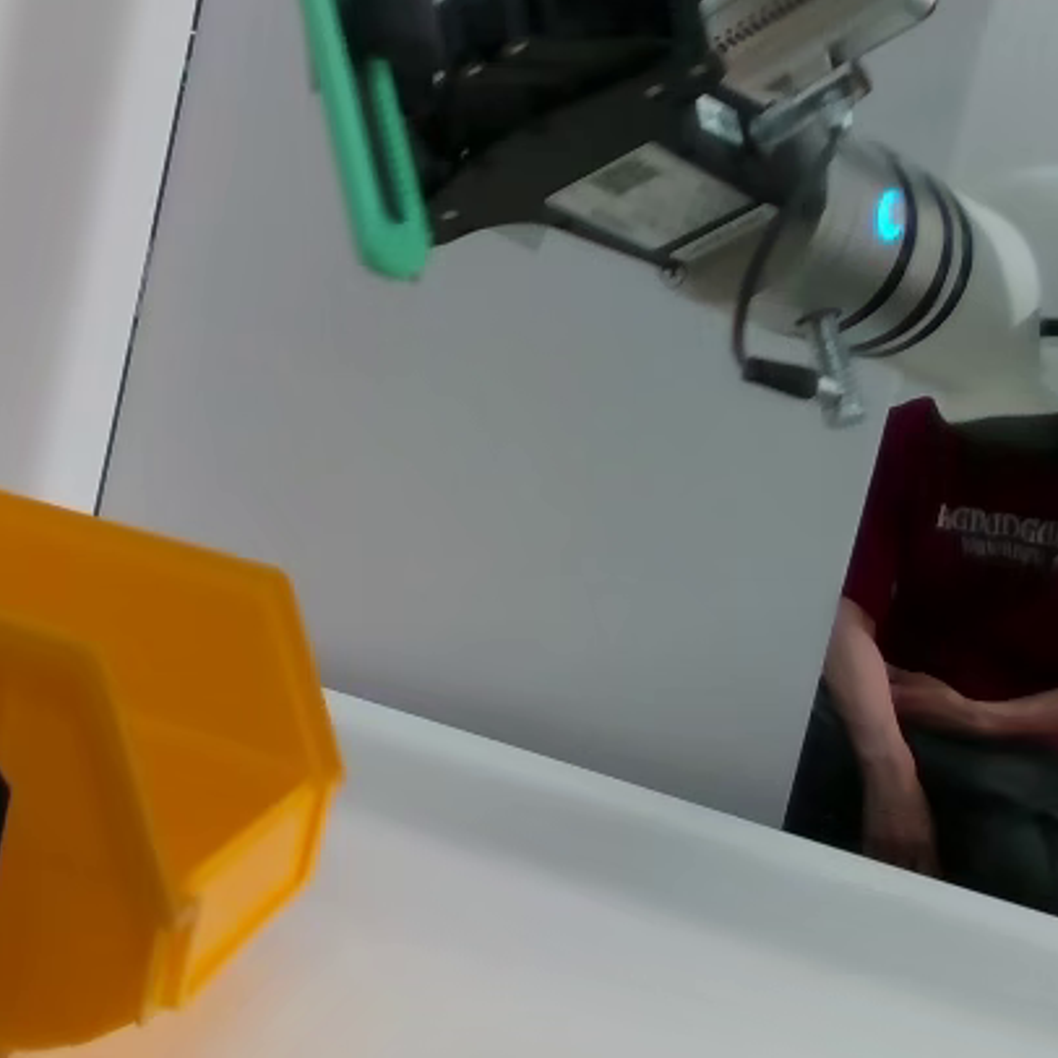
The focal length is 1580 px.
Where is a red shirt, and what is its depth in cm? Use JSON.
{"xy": [1015, 574], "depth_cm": 210.4}
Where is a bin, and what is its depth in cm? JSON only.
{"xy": [222, 785], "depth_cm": 51.3}
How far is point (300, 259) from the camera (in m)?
0.867
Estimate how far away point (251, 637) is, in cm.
51.8
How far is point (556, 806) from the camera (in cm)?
73.3
